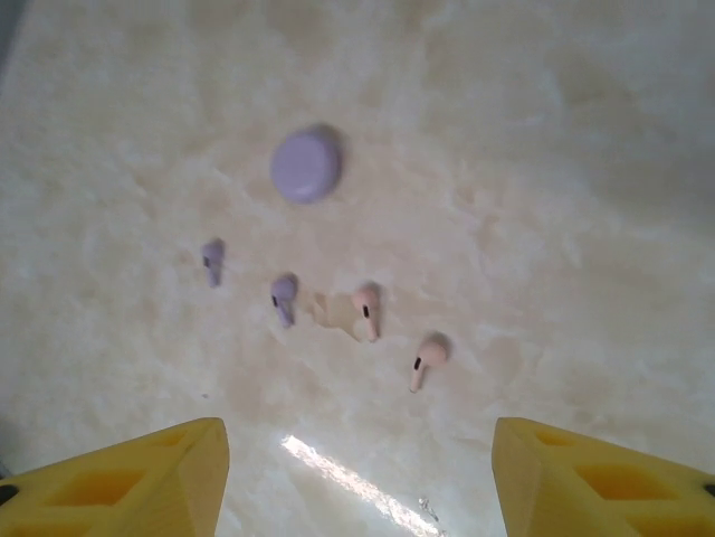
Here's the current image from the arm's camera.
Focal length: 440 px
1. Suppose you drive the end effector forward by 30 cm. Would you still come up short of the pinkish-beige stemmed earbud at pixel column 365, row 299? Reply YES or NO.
NO
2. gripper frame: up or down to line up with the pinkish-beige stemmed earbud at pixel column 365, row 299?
down
